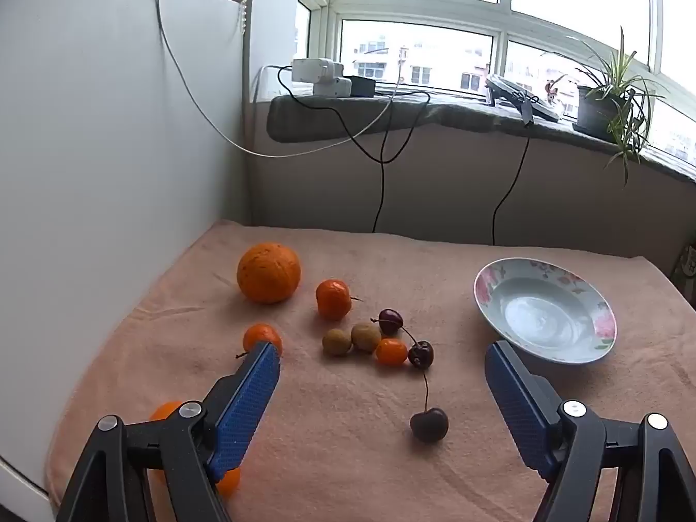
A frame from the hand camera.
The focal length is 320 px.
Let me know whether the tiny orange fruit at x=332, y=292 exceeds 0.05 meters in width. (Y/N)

N.

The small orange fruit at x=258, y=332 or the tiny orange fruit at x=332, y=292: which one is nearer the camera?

The small orange fruit.

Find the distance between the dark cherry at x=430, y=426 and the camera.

0.204 meters.

